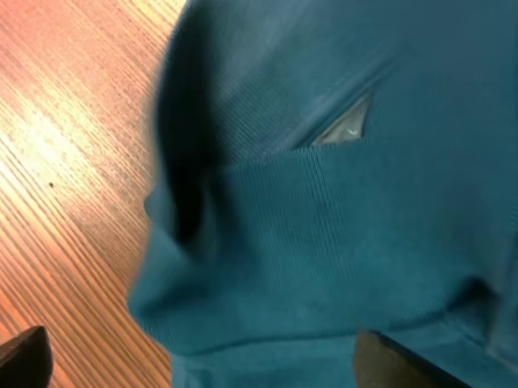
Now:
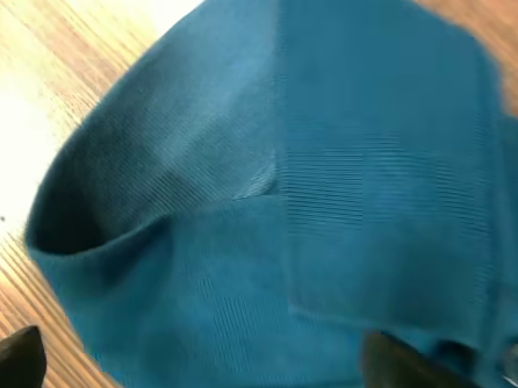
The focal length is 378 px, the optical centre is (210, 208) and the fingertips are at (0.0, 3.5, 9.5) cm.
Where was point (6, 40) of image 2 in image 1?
[58, 17]
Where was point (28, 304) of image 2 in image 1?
[72, 265]
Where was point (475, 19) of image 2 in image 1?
out of view
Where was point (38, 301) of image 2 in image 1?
[81, 262]
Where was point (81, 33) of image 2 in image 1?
[125, 8]
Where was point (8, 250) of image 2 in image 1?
[56, 214]
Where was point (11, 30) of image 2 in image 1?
[62, 8]
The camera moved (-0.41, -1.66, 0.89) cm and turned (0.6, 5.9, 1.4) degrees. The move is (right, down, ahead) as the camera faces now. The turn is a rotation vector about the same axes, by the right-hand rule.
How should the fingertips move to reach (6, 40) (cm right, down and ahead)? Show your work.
In image 1: (58, 17)
Lens distortion: small
Corrected for the turn = (58, 17) rotated by (-0.6, -5.9, -1.4) degrees = (7, 17)
Parallax in y = 17 - 40 = -23 px
Pixels from centre = 17 - 208 = -191 px
Depth = (focal length * move down - pixels from centre * move ahead) / parallax = (378 * (-1.66) - (-191) * 0.89) / (-23) = (-627.48 - (-169.99)) / (-23) = -457.49 / (-23) = 19.9 cm
Right of the camera ≈ -10.9 cm
Down from the camera ≈ -8.9 cm
From the fingertips = (right, down, depth) - fingertips = (-10.9, -8.9, 19.9) - (0.0, 3.5, 9.5) = (-10.9, -12.4, 10.4) cm
Would closing now pinch that exact spot? no
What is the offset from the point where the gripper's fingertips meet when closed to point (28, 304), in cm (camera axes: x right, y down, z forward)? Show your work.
In image 1: (72, 265)
Lens distortion: small
Corrected for the turn = (72, 265) rotated by (-0.6, -5.9, -1.4) degrees = (27, 276)
Parallax in y = 276 - 304 = -28 px
Pixels from centre = 276 - 208 = 68 px
Depth = (focal length * move down - pixels from centre * move ahead) / parallax = (378 * (-1.66) - 68 * 0.89) / (-28) = (-627.48 - 60.52) / (-28) = -688 / (-28) = 24.6 cm
Right of the camera ≈ -11.9 cm
Down from the camera ≈ 6.4 cm
From the fingertips = (right, down, depth) - fingertips = (-11.9, 6.4, 24.6) - (0.0, 3.5, 9.5) = (-11.9, 2.9, 15.1) cm
Would closing now pinch that exact spot? no
